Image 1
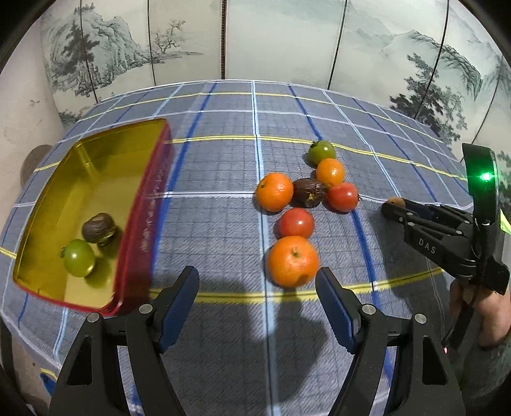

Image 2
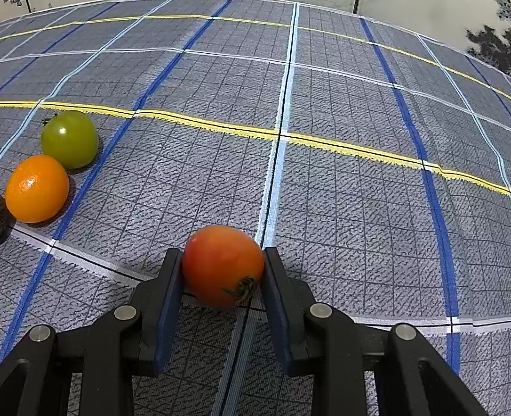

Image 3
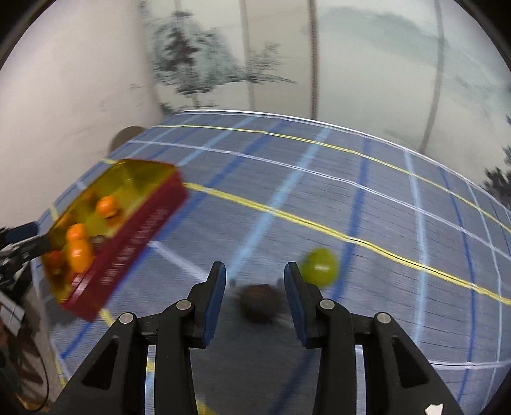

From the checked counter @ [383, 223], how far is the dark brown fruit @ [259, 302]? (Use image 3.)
About 18.2 centimetres

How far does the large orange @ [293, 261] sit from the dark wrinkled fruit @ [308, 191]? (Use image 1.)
About 7.7 centimetres

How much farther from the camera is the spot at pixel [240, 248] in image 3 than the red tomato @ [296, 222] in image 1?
4.4 centimetres

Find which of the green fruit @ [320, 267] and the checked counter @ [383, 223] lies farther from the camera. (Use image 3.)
The checked counter

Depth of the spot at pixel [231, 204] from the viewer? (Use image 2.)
About 14.9 centimetres

